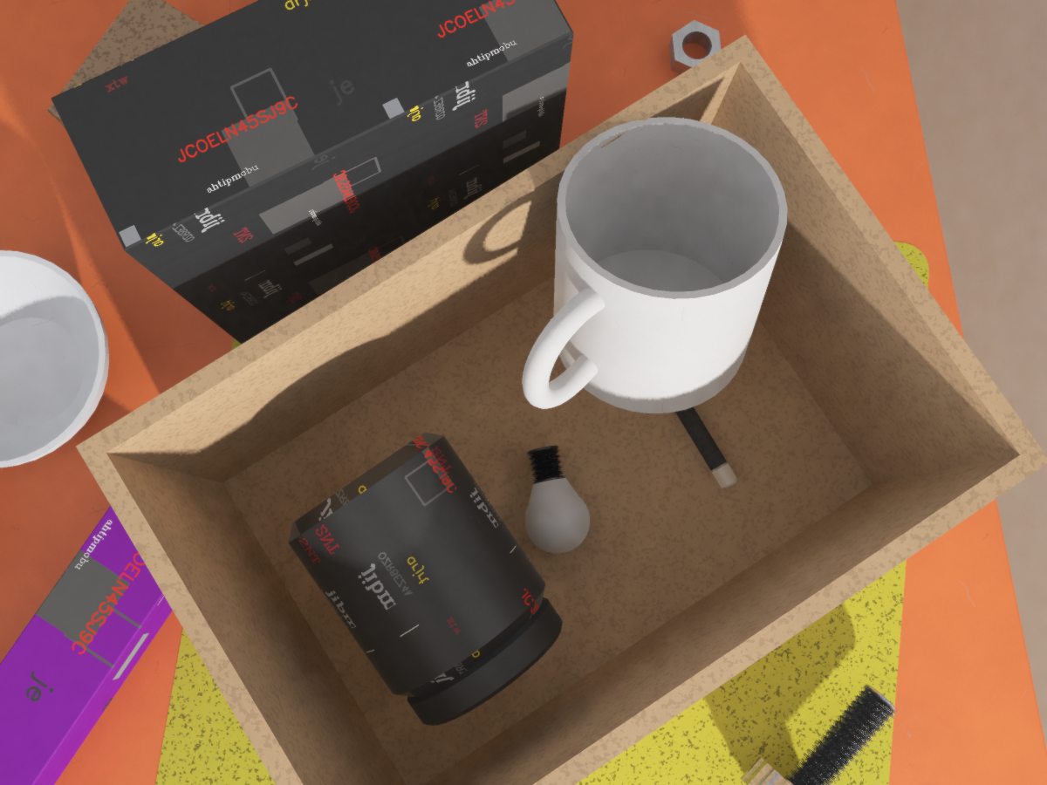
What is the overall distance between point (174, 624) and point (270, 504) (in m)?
0.077

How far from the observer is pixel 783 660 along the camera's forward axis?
56.2cm

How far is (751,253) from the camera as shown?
1.470 ft

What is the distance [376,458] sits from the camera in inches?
22.48

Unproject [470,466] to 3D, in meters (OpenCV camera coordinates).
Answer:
(-0.027, 0.038, 0.571)

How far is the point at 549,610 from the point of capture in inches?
18.50

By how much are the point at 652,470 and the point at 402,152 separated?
23.6 centimetres

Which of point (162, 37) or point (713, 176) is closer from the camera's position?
point (713, 176)

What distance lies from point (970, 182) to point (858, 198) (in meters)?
0.852

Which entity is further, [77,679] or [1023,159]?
[1023,159]

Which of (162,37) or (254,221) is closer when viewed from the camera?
(254,221)

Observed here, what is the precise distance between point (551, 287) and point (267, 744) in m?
0.288

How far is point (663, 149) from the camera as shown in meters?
0.437

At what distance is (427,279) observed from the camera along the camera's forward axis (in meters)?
0.448

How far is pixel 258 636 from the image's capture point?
17.74 inches

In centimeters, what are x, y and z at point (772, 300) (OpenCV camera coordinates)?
(12.5, -4.6, 54.9)

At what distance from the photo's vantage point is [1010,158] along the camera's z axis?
3.575ft
